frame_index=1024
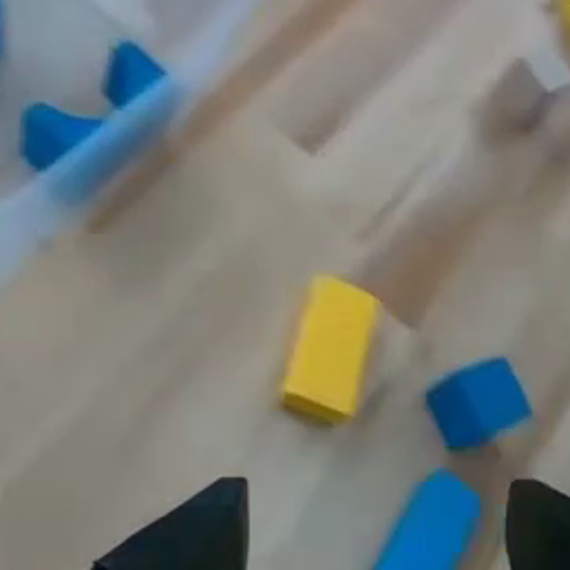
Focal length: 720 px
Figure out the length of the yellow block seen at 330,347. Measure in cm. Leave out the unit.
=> 6.5
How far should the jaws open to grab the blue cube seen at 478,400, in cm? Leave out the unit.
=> 4.1
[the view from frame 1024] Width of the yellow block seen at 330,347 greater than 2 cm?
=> yep
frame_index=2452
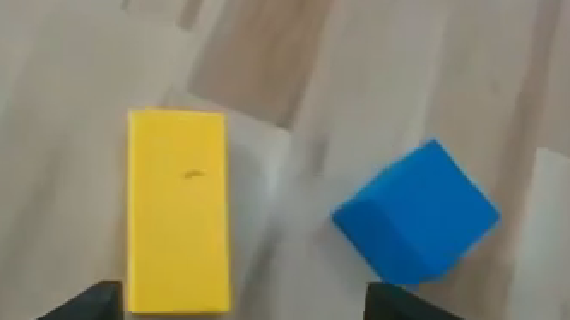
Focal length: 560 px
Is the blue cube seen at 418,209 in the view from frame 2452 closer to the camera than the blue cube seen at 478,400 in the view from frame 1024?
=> yep
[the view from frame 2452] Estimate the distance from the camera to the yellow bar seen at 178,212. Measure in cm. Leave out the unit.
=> 16.2
